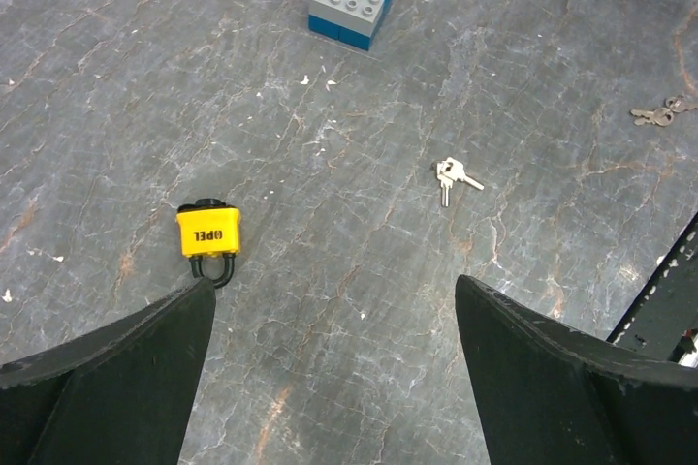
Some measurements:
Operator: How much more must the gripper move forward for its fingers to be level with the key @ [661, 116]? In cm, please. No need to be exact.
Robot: 26 centimeters
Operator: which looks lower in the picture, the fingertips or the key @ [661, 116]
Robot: The fingertips
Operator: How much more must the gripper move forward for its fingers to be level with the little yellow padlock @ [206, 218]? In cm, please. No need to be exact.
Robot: 14 centimeters
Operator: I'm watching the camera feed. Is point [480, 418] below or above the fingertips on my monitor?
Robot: Below
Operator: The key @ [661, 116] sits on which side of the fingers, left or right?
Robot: Right
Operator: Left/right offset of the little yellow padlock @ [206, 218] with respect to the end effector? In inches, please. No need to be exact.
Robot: Left by 4 inches
